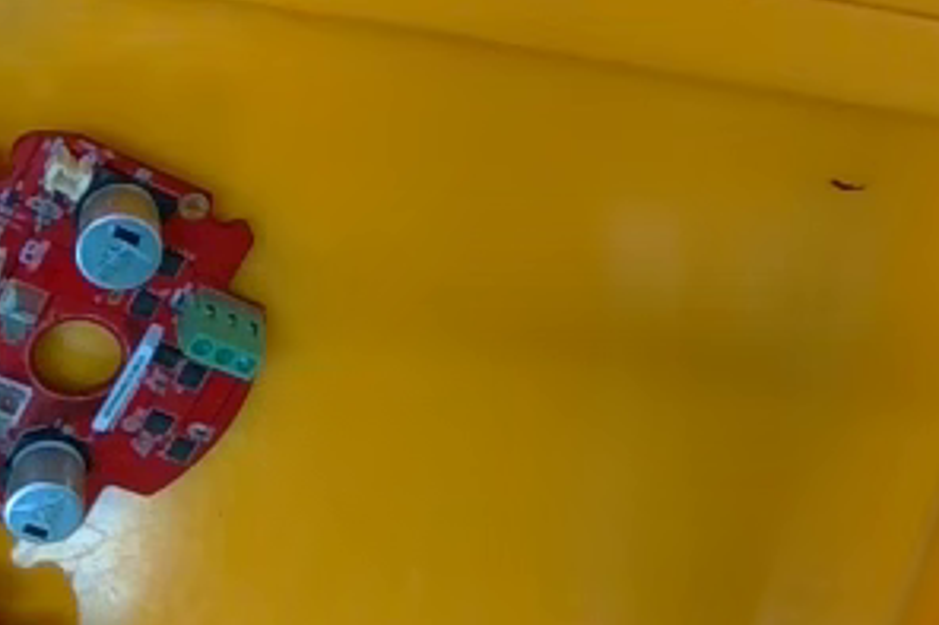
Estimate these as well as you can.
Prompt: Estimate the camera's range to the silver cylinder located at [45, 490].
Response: 253 millimeters.

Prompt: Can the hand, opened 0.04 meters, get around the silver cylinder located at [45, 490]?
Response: Yes.

